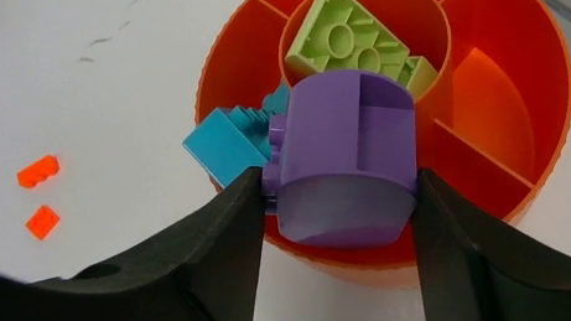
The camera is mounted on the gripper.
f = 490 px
**Question:** If I pad the canvas so the round orange dish seen at (536, 32) ends up centred, which side needs the extra padding, right or left?
A) left B) right
**Answer:** B) right

**Question:** Looking at a see-through print of this image from the printed side, is the cyan lego seen at (229, 141) to the right or left of the rounded purple lego seen at (348, 144)?
A) right B) left
**Answer:** B) left

**Question:** To push the cyan lego seen at (229, 141) away from the rounded purple lego seen at (348, 144), which side of the cyan lego seen at (229, 141) does my hand go on, left or right, from the camera's view?
A) right B) left
**Answer:** A) right

